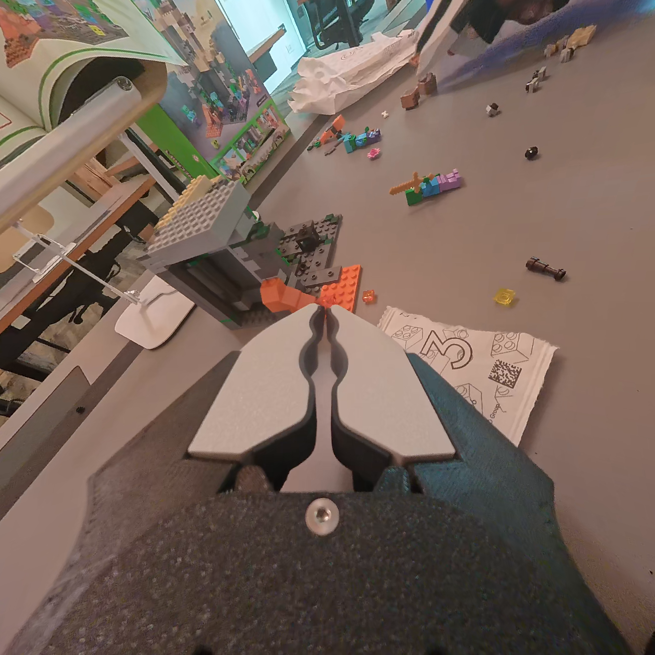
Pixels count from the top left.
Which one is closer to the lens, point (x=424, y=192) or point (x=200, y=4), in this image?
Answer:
point (x=424, y=192)
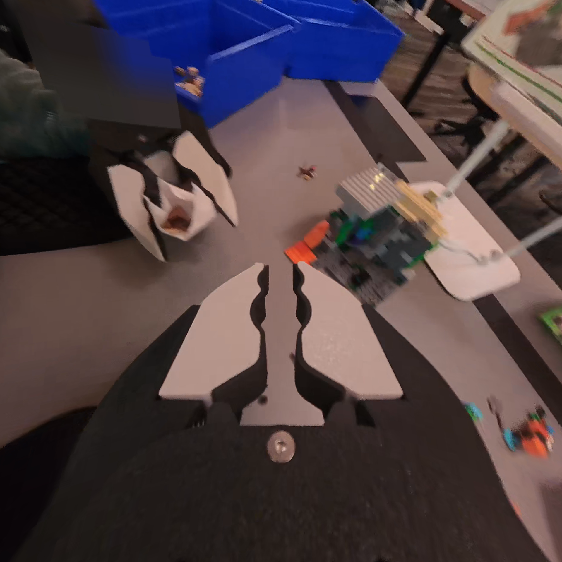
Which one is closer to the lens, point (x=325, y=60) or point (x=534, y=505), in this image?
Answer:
point (x=534, y=505)
